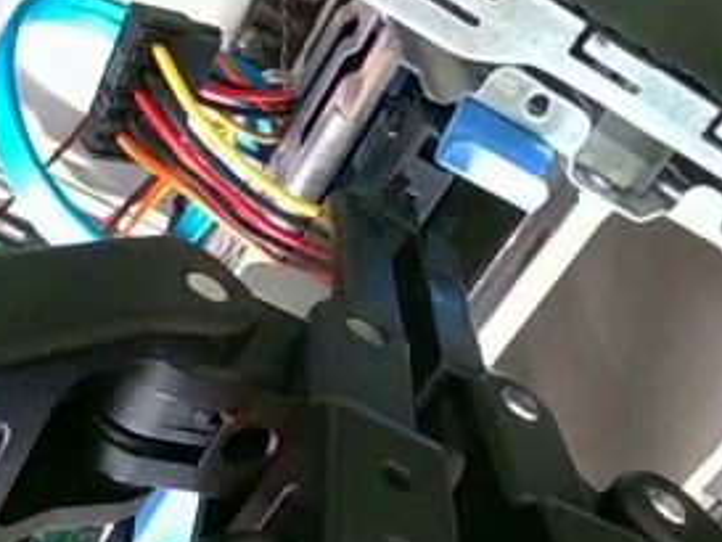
(1) Nearer to camera: the point at (x=265, y=527), or the point at (x=556, y=371)?
Solution: The point at (x=265, y=527).
(2) does the carrier near (x=495, y=146) sit further than 26 centimeters away from the lens
Solution: No.
(3) What distance is the point at (x=683, y=236) from the camera at? A rough figure will do.
Solution: 25 centimeters.
(4) Is the point at (x=472, y=46) farther from the camera than the point at (x=387, y=96)?
Solution: No.
(5) Find the depth of the point at (x=22, y=395). A rough figure will do.
Solution: 9 centimeters.
(6) In this photo, does the point at (x=395, y=196) lie less than 37 centimeters from the point the shot was taken from?
Solution: Yes.
(7) Give an estimate of the distance between the point at (x=395, y=196) and the carrier near (x=495, y=146). A rough figure will do.
Solution: 2 centimeters.
